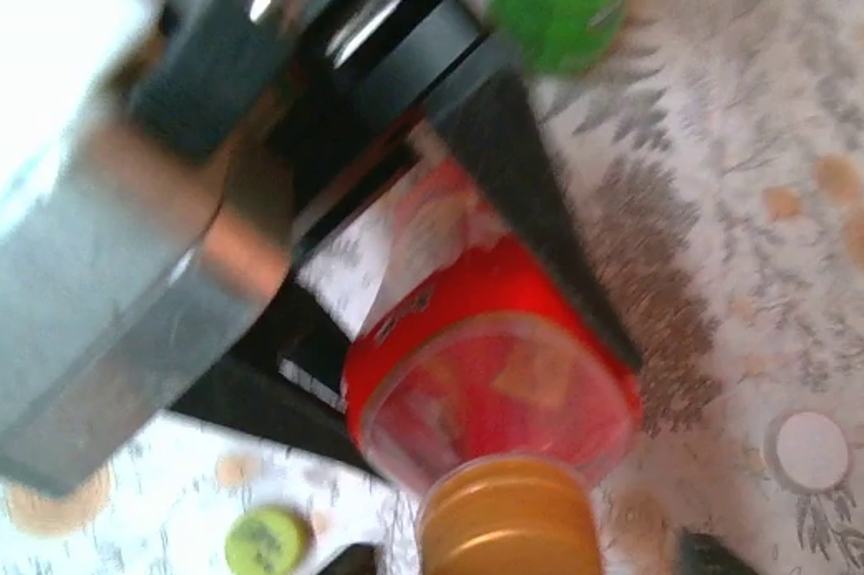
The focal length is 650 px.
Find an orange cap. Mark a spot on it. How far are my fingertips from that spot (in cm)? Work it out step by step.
Where the fingertips would meet: pixel (531, 570), depth ~ 9.6 cm
Orange cap: pixel (511, 555), depth ~ 9.5 cm
Ahead = object depth - fingertip depth = 9.5 - 9.6 = -0.1 cm
Right of the fingertips ~ -0.3 cm
Down from the fingertips ~ -0.2 cm
Total distance = sqrt(ahead**2 + right**2 + down**2) = sqrt((-0.1)**2 + (-0.3)**2 + (-0.2)**2) = 0.4 cm
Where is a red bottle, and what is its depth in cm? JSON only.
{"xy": [483, 363], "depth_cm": 12.4}
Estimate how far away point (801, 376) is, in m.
0.322
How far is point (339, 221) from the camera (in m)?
0.165
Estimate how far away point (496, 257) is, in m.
0.136
